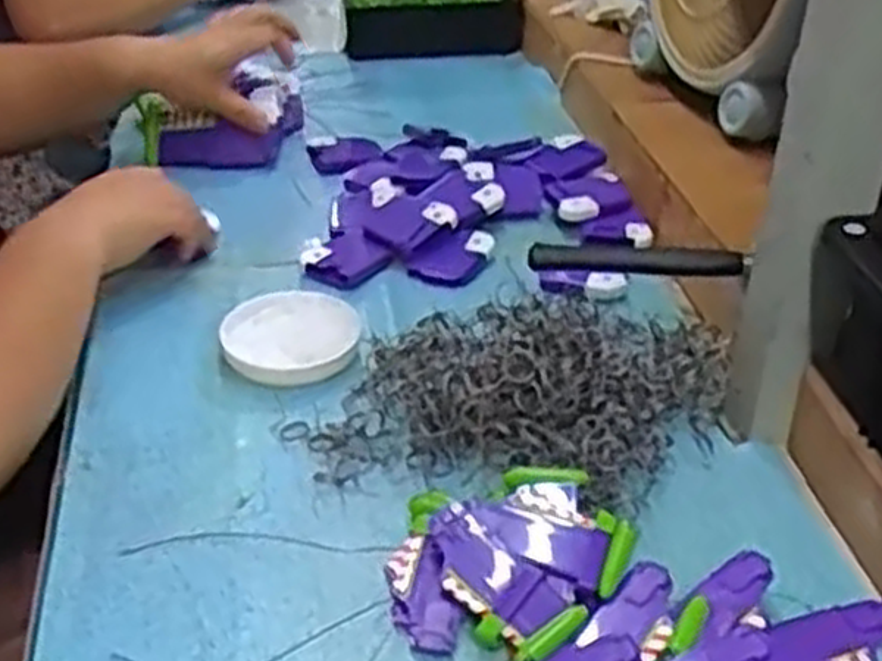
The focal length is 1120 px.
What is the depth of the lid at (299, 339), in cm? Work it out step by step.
Edges: (218, 337), (362, 337)
Physical span ≈ 9.4 cm
Apparent span = 362 - 218 = 144 px
Distance = focal length × physical span / apparent span = 1120 × 9.4 / 144 = 73.1 cm
